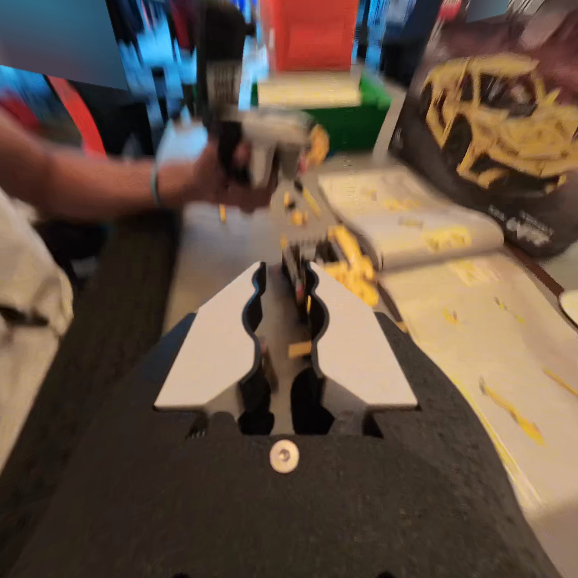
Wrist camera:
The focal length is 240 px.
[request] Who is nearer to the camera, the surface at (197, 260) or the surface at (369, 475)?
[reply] the surface at (369, 475)
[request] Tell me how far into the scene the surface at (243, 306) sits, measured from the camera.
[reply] about 9.8 cm
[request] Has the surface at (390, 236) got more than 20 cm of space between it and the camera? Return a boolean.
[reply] true
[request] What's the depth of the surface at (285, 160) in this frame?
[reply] about 24.5 cm
